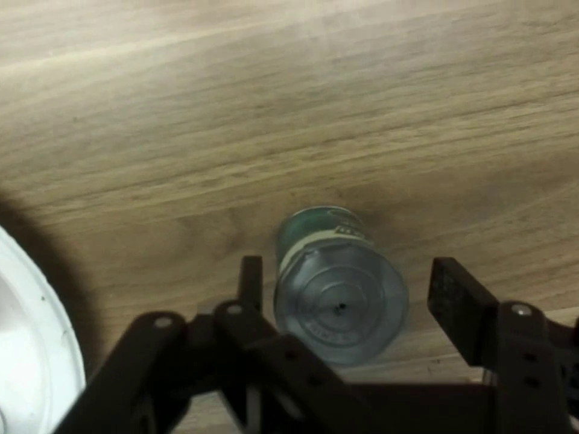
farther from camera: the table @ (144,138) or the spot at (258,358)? the table @ (144,138)
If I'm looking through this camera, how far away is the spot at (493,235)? 21 cm
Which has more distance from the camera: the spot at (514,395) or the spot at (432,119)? the spot at (432,119)
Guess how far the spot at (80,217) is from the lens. 21 cm
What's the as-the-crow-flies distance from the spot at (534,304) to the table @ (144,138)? 20 cm
